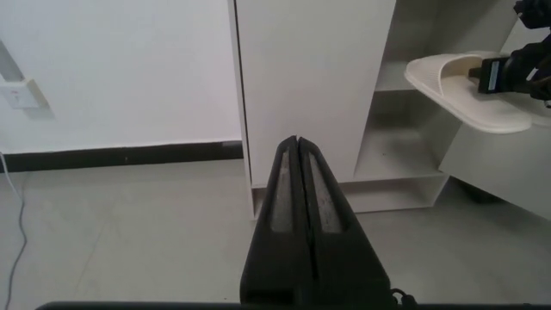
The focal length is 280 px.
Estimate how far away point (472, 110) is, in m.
0.315
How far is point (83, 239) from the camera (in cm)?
63.1
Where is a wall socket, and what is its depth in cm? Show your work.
Location: (23, 96)
Endpoints: (23, 80), (23, 108)
Apparent span = 108 - 80 = 28 px
Actual span: about 6.6 cm
Depth = focal length * actual span / apparent span = 280 * 6.6 / 28 = 66.0 cm
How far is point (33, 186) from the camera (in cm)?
73.4
